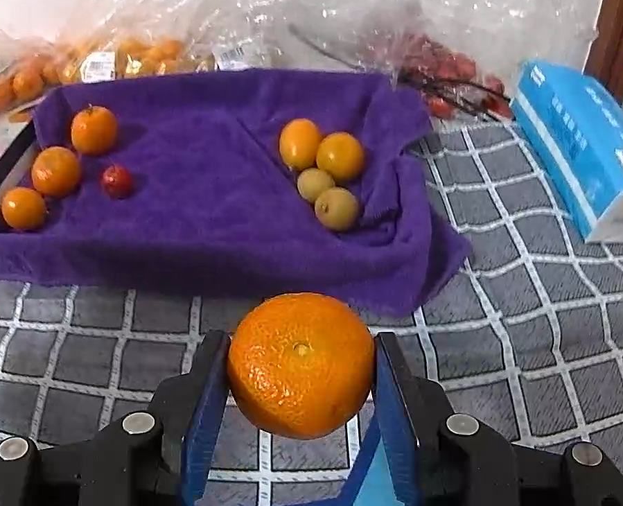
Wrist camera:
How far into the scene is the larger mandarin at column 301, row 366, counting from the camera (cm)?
10.0
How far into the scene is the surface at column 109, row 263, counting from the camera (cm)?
22.8
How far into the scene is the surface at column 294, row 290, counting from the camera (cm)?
23.2
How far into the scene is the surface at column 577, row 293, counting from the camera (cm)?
22.7
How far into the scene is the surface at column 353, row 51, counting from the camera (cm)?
36.1
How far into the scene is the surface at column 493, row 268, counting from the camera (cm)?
25.1
